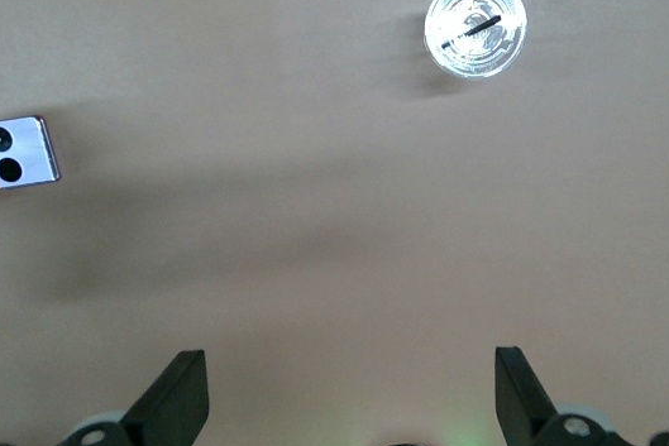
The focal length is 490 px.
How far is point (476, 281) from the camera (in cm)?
66.8
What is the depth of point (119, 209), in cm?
64.7
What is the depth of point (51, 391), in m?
0.703
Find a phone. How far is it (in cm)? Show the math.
Position in the image: (19, 145)
Opposite edges: (10, 118), (29, 184)
Apparent size = sqrt((29 - 10)^2 + (184 - 118)^2) = 69 px
Physical size ≈ 8.5 cm
Distance = focal length * physical size / apparent size = 490 * 8.5 / 69 = 60.4 cm
